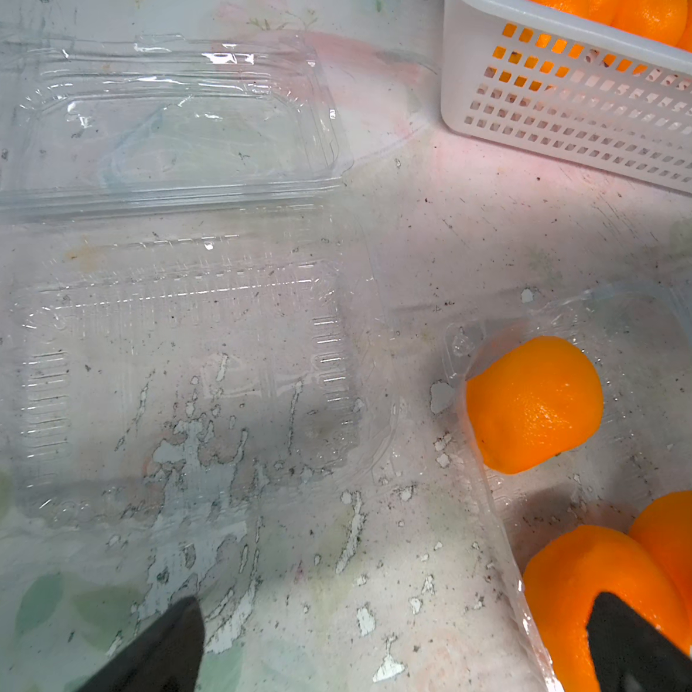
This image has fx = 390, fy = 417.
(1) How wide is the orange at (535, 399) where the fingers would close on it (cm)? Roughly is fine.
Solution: 7 cm
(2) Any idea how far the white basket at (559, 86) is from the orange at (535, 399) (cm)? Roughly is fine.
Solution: 21 cm
